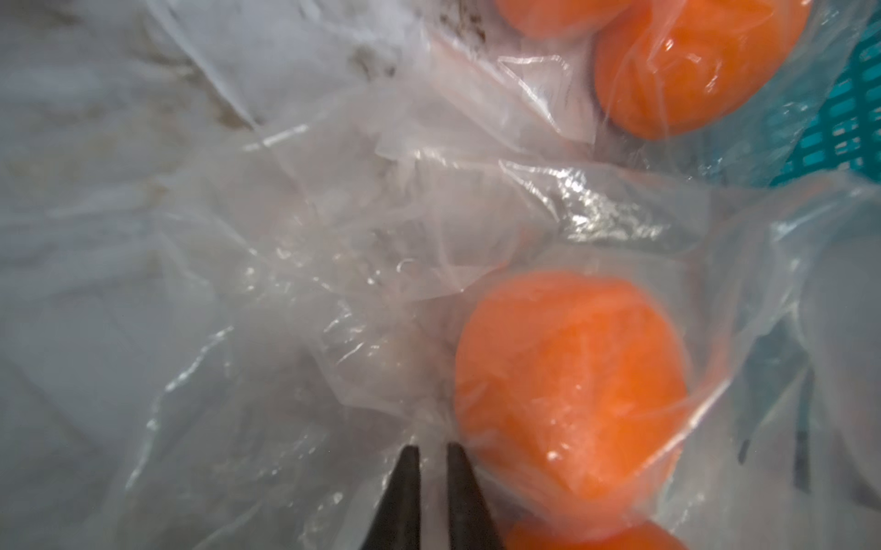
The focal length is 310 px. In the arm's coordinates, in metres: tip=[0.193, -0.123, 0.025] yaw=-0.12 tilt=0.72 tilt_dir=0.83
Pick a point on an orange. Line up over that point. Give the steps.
Orange: pixel (686, 58)
Where the gripper would land: (414, 442)
Offset right in the picture ≈ 0.093 m
Offset up in the picture ≈ 0.135 m
Picture right, in the arm's axes = (cos(yaw), sin(yaw)) = (cos(-0.12), sin(-0.12)) = (0.993, -0.120)
Picture up, in the arm's axes = (-sin(yaw), cos(yaw)) = (0.120, 0.993)
Move = offset right × picture right + offset up × picture up = 0.093 × (0.993, -0.120) + 0.135 × (0.120, 0.993) = (0.109, 0.123) m
Goal = tip + move = (0.193, -0.123) + (0.109, 0.123) = (0.302, 0.000) m
Distance to move = √(0.109² + 0.123²) = 0.164 m
Lined up before the move (within 0.02 m)? 0.164 ≥ 0.02, so no
